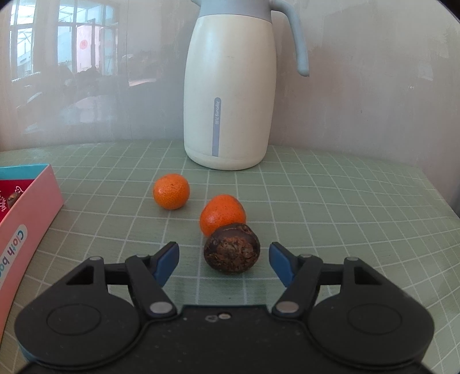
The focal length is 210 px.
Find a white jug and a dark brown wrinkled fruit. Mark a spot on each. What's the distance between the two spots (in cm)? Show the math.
White jug: pixel (230, 70), depth ≈ 22.3 cm
Dark brown wrinkled fruit: pixel (232, 249), depth ≈ 15.1 cm
Gap across the image ≈ 18.7 cm
Depth gap = 22.3 - 15.1 = 7.2 cm
Total distance = √(gap across the image² + depth gap²) = √(18.7² + 7.2²) = 20.0 cm
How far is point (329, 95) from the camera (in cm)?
34.6
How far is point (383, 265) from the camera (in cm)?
17.4
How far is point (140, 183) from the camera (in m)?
0.266
